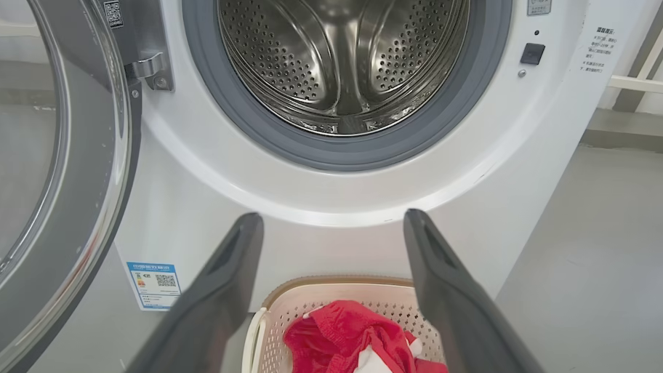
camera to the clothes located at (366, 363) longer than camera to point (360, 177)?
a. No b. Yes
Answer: a
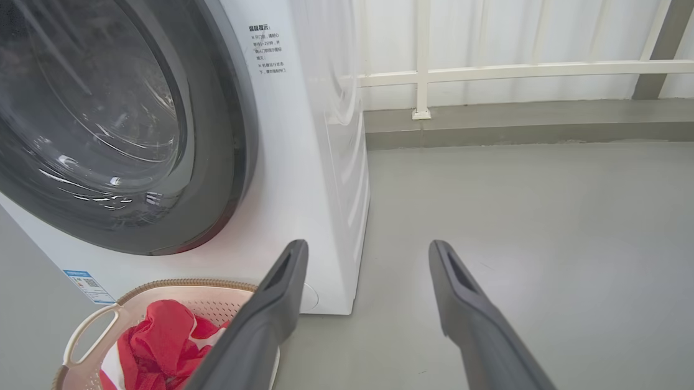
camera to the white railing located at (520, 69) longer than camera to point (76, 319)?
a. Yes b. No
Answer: a
